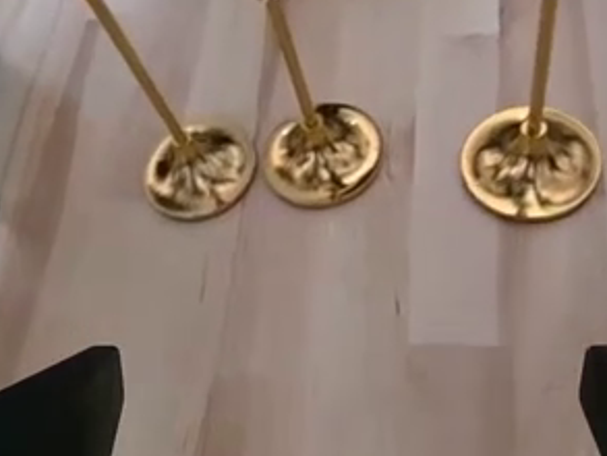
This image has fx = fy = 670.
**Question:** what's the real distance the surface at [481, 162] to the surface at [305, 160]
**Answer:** 0.091 metres

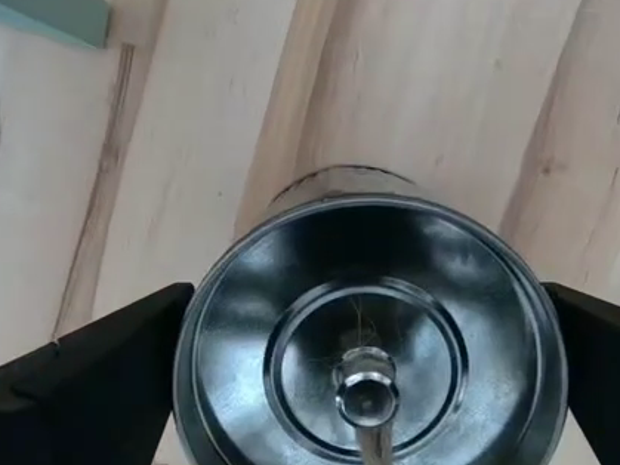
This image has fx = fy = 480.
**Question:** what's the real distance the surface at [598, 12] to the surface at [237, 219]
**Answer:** 0.143 metres

